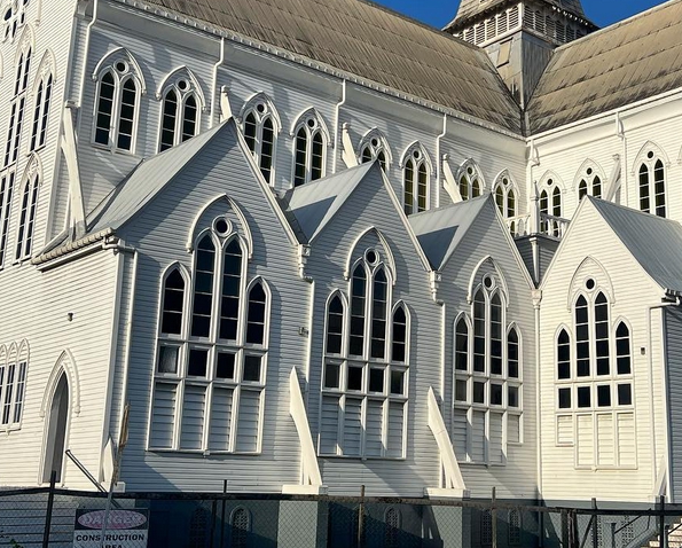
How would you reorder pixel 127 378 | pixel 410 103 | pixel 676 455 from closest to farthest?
pixel 127 378, pixel 676 455, pixel 410 103

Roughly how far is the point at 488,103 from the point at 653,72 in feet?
24.7

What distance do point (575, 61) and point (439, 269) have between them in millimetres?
19892

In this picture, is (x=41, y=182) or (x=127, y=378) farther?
(x=41, y=182)

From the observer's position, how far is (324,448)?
29.7 m

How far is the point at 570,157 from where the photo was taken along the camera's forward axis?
43163mm

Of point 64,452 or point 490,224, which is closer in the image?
point 64,452

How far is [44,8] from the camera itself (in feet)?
113

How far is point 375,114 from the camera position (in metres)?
39.6

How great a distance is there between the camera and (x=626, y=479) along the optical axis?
32.2 metres

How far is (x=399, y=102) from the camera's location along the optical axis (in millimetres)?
40158

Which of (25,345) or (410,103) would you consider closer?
(25,345)

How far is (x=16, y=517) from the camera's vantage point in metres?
22.9

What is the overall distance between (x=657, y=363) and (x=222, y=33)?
17790mm

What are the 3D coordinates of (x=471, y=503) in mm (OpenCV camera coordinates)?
(2482, 4341, 19963)

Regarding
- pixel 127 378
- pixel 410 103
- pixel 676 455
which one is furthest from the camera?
pixel 410 103

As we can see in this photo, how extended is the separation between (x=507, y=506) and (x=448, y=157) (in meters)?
24.3

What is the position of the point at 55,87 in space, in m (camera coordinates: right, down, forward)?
(-8.69, -5.70, 32.22)

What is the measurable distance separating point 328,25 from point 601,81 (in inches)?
480

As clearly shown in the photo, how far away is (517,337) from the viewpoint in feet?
116

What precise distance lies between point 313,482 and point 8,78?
1815 centimetres

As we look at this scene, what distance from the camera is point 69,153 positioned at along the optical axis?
31020 mm

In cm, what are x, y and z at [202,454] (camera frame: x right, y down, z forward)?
(-351, 458, 2726)
